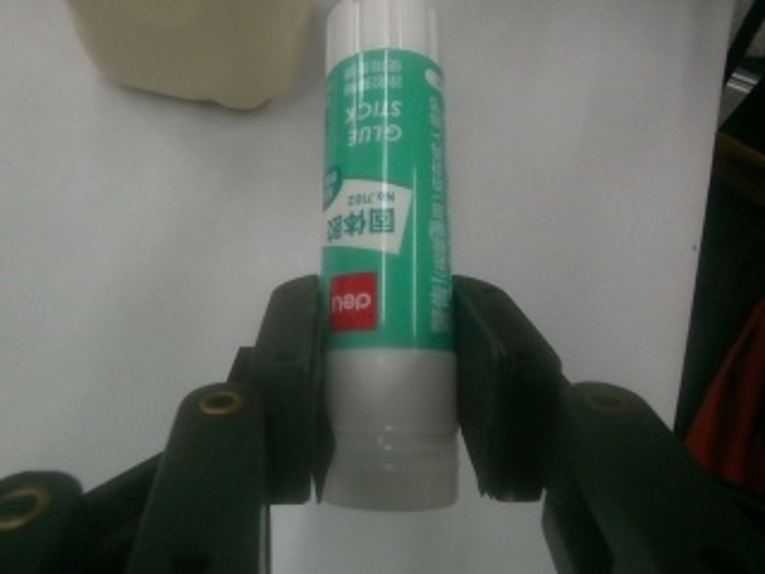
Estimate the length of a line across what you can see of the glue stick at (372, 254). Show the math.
True size ~ 2.1 cm
Edges: (323, 254), (448, 254)
Apparent size = 448 - 323 = 125 px
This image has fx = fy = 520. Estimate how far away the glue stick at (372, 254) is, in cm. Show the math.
Depth = focal length * true size / apparent size = 520 * 2.1 / 125 = 8.7 cm
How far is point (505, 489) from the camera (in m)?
0.070
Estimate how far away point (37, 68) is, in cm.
20.7
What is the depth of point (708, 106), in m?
0.239
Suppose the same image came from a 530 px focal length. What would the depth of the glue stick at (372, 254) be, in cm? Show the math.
Depth = focal length * true size / apparent size = 530 * 2.1 / 125 = 8.9 cm
